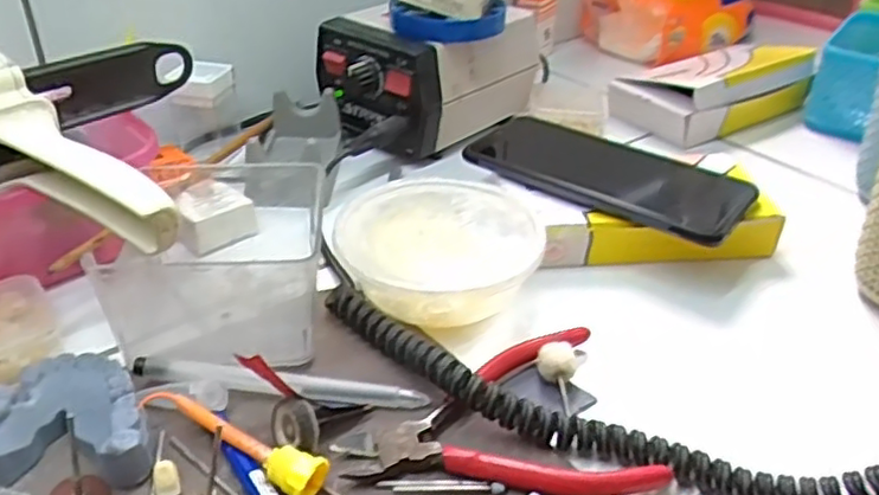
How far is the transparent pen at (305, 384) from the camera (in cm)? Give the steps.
Opposite edges: (144, 367), (429, 402)
True size across the line of sight: about 12.5 cm
Size in pixels = sqrt((429 - 144)^2 + (402 - 367)^2) = 287 px
Focal length: about 740 px
Distance = focal length * true size / size in pixels = 740 * 12.5 / 287 = 32.2 cm
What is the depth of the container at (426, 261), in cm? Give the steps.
Opposite edges: (332, 244), (546, 244)
True size across the line of sight: about 11.2 cm
Size in pixels = 546 - 332 = 214 px
Distance = focal length * true size / size in pixels = 740 * 11.2 / 214 = 38.7 cm
